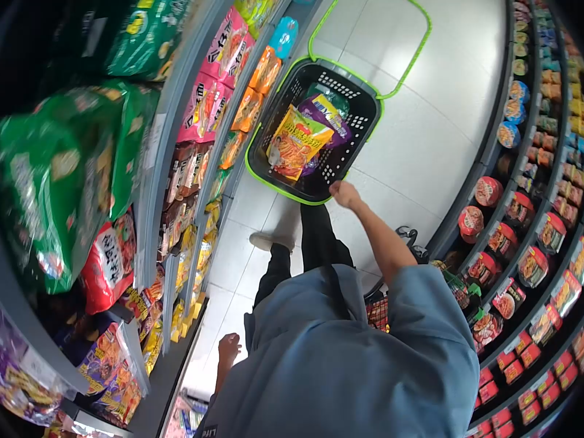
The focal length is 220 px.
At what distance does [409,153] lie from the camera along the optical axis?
1190 millimetres

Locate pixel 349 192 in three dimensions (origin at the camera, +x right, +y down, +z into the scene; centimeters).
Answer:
(16.3, -7.5, 62.1)

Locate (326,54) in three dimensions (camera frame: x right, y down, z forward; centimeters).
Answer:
(20.1, -90.0, 97.5)

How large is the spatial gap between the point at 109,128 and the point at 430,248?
1691 millimetres

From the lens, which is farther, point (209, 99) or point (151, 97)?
point (209, 99)

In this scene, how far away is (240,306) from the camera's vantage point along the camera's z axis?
1731 millimetres

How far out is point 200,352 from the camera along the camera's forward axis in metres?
2.06

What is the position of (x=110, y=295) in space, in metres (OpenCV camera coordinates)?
(-0.375, 0.164, 0.331)

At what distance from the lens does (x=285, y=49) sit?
75.2 cm

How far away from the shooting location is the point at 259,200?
131.4 centimetres

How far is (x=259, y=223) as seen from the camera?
1385 mm

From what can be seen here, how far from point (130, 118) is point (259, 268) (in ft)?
4.60

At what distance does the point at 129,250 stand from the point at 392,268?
0.54m

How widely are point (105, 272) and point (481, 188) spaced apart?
180.6 centimetres

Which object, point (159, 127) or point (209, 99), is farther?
point (209, 99)

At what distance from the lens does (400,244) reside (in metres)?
0.43

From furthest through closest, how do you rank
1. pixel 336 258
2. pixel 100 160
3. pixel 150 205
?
1. pixel 336 258
2. pixel 150 205
3. pixel 100 160

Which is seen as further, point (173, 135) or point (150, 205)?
point (150, 205)

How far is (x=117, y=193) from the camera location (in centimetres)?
24.4

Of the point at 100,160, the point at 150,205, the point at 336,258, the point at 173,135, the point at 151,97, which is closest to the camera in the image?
the point at 100,160

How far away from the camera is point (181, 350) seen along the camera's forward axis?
1.16 m

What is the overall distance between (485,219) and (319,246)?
129.4 centimetres

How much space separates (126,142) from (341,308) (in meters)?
0.50
